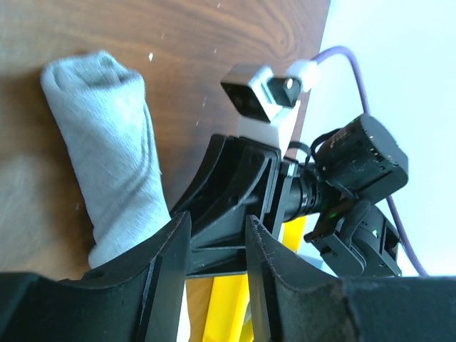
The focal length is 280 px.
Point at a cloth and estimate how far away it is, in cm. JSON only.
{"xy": [95, 96], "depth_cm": 14.2}
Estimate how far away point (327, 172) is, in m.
0.254
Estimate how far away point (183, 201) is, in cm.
22.3
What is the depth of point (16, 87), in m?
0.132
